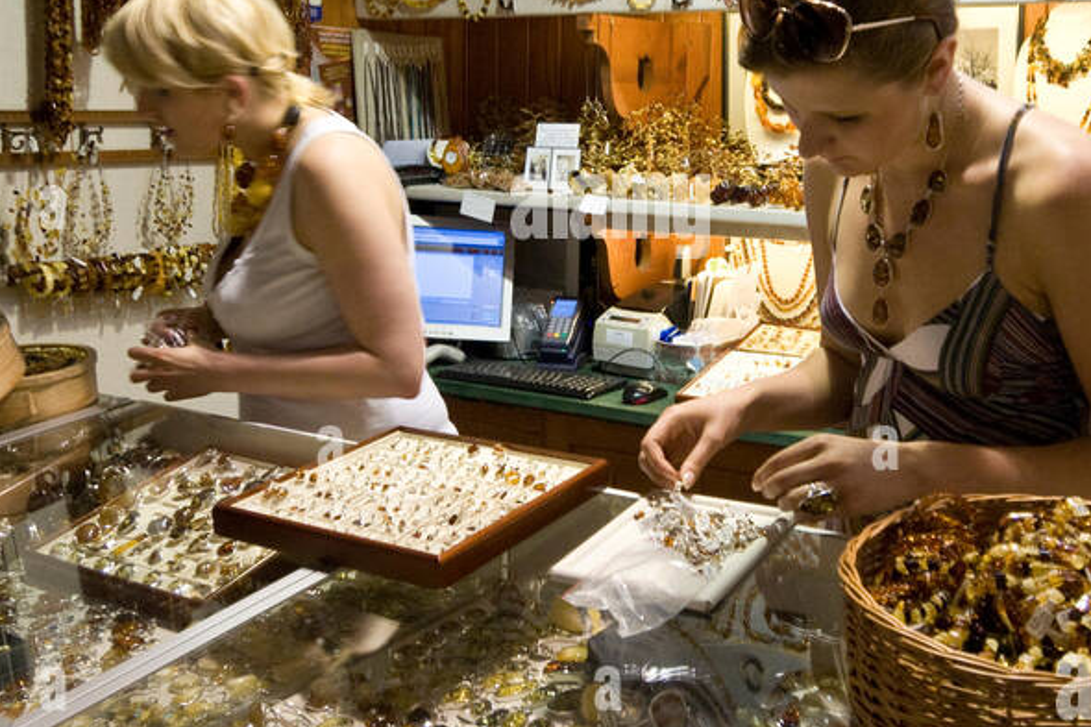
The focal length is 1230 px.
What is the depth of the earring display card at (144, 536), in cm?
187.0
